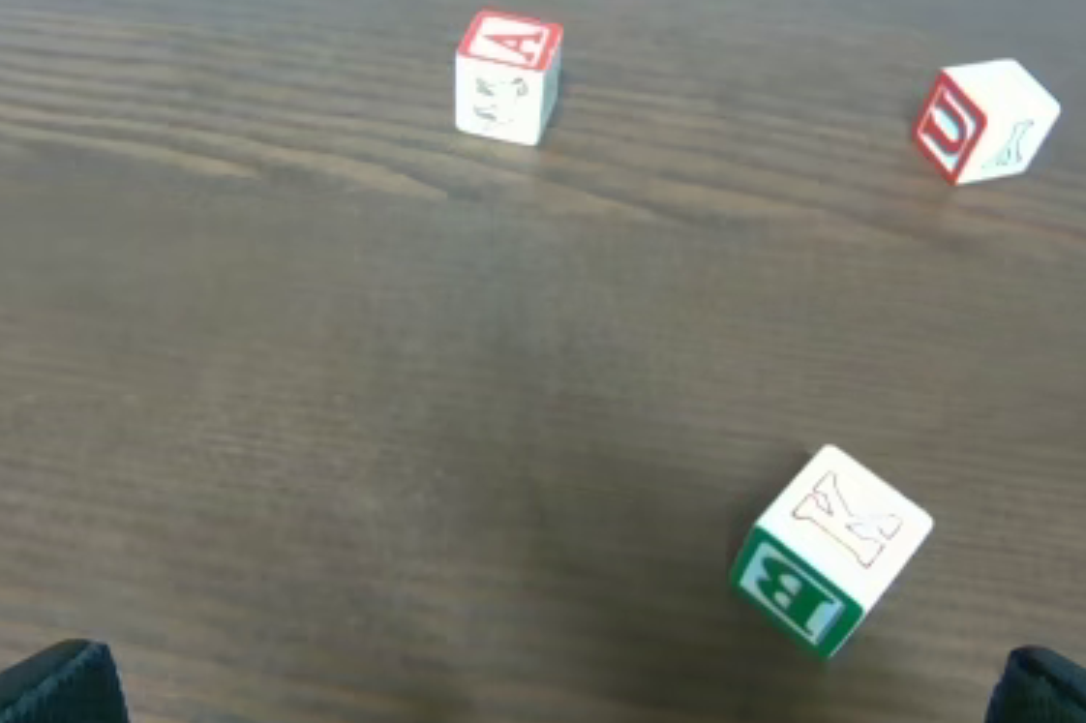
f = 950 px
Query: How wide should I open the fingers to get around the white-and-red block at (988, 114) (inches)?
Result: Around 1.7 inches.
Query: What's the camera depth reading for the white-and-red block at (988, 114) (inches)?
Result: Around 12.2 inches.
